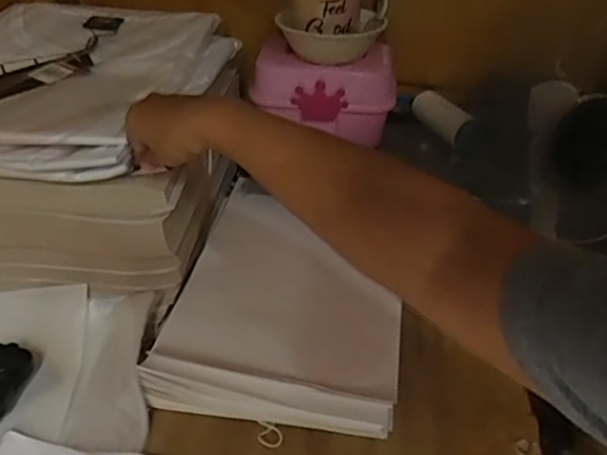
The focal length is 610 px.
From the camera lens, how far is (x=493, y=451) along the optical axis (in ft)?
1.671

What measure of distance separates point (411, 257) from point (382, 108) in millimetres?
428

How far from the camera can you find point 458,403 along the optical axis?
565mm

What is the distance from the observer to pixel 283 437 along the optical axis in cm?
51.4

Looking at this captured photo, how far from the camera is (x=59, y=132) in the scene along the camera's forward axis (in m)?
0.499

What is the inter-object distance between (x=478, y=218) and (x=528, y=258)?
39 mm

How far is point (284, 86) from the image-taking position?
73.1 centimetres

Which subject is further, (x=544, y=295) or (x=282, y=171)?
(x=282, y=171)

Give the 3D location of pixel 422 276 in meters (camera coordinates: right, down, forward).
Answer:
(0.066, 0.028, 0.341)

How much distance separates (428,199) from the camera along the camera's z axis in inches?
13.26

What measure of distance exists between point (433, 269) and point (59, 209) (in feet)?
1.170

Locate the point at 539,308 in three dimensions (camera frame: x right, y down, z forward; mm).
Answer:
(107, 37, 277)

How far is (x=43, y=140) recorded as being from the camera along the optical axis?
0.499m

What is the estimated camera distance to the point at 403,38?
0.941 metres

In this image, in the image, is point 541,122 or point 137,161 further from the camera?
point 541,122

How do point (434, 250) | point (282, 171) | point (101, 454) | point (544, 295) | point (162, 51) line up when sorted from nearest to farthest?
point (544, 295) < point (434, 250) < point (282, 171) < point (101, 454) < point (162, 51)

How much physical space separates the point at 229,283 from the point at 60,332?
6.67 inches

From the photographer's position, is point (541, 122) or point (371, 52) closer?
point (541, 122)

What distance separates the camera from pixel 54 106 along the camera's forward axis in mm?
554

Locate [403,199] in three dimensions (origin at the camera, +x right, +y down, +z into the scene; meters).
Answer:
(0.056, -0.016, 0.341)

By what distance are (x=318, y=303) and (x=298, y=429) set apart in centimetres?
12.5

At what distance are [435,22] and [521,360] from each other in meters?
0.694

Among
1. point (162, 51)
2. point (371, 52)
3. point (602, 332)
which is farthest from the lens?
point (371, 52)
